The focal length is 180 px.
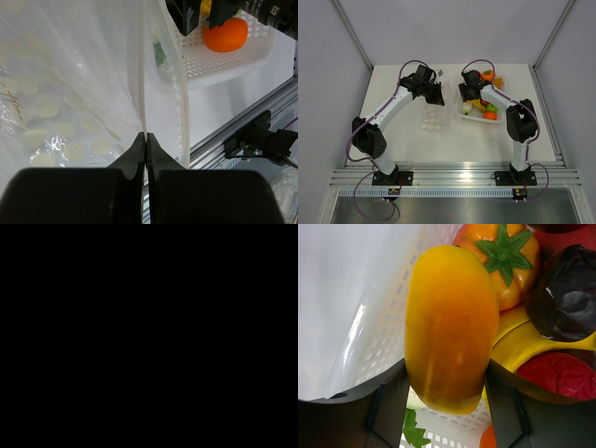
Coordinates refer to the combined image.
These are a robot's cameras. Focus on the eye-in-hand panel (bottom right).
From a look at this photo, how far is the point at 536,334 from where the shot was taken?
147 mm

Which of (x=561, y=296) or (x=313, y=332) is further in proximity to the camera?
(x=313, y=332)

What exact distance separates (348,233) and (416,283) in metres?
0.144

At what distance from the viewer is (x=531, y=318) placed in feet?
0.436

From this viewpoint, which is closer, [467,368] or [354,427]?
[354,427]

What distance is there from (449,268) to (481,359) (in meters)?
0.056

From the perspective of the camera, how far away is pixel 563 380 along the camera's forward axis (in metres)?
0.126

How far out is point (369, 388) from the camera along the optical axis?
0.083 m

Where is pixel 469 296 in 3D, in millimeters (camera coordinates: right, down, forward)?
(11, -22, 96)

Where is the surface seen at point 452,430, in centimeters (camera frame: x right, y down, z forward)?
(0.5, 12.3, 24.1)

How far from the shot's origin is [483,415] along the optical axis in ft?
0.798

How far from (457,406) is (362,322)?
0.148m

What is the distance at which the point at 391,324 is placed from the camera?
20.9cm

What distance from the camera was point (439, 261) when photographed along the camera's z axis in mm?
96

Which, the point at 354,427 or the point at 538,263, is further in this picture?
the point at 538,263

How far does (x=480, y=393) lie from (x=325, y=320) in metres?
0.187

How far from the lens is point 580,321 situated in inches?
4.31
